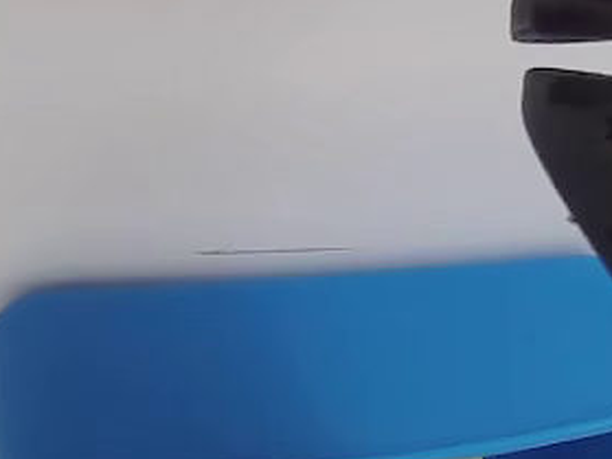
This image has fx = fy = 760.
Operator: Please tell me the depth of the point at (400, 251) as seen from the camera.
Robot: Around 33.5 cm
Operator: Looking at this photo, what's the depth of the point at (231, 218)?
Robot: Around 30.1 cm
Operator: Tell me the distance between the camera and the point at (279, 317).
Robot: Around 30.4 cm
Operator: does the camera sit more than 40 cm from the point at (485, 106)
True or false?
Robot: False
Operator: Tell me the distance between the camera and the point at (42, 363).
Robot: Around 27.3 cm
